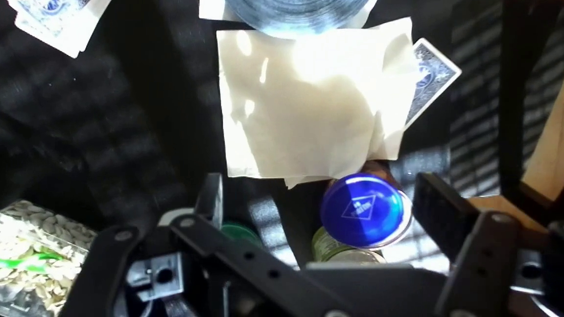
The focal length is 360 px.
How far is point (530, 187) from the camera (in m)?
0.910
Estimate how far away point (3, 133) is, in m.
0.417
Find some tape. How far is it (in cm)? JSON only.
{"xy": [312, 9], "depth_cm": 31.5}
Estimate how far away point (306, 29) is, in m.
0.324
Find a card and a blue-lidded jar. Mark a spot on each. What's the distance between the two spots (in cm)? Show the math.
Card: pixel (440, 71), depth ≈ 39.9 cm
Blue-lidded jar: pixel (364, 207), depth ≈ 40.0 cm
Difference in the image plane ≈ 17.3 cm
Depth difference = 40.0 - 39.9 = 0.1 cm
Total distance = √(difference in the image plane² + depth difference²) = √(17.3² + 0.1²) = 17.3 cm
